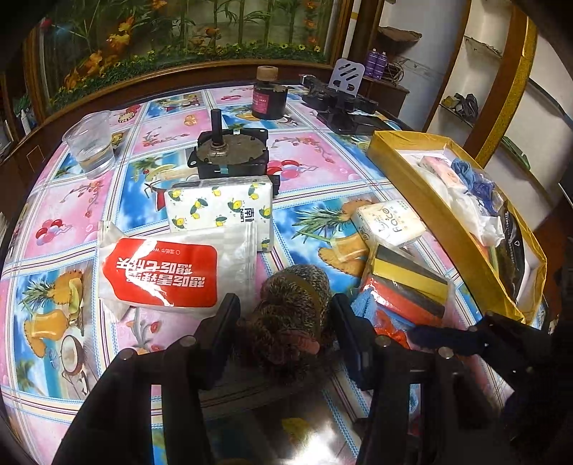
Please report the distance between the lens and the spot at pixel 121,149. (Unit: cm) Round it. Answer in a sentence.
Looking through the camera, the spot at pixel 121,149 is about 25 cm away.

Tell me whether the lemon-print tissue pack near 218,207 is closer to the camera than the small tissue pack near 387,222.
Yep

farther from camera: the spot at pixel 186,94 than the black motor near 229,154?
Yep

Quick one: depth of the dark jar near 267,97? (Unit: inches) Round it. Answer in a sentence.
From the lens, the dark jar near 267,97 is about 12 in away.

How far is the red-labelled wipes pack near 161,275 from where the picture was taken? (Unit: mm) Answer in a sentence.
The red-labelled wipes pack near 161,275 lies at roughly 118 mm from the camera.

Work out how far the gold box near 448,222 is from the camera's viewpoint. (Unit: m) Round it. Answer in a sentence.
The gold box near 448,222 is at a depth of 0.19 m.

